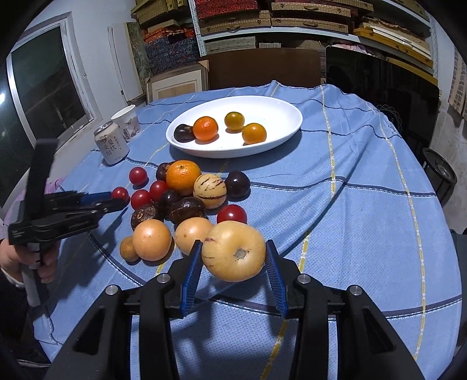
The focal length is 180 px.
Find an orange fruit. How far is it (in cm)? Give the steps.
Location: (184, 173)
Edges: (175, 190), (189, 160)
Size in pixels = √((189 − 175)² + (190 − 160)²) = 33 px
Actual size ≈ 4.1 cm
Distance = focal length × actual size / size in pixels = 180 × 4.1 / 33 = 22.4 cm
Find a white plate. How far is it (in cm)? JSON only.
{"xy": [281, 119], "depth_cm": 32.5}
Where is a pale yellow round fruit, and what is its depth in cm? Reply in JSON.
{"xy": [234, 248], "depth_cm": 10.4}
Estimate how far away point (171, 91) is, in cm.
125.0
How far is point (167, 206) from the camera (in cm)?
19.8
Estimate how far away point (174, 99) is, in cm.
61.4
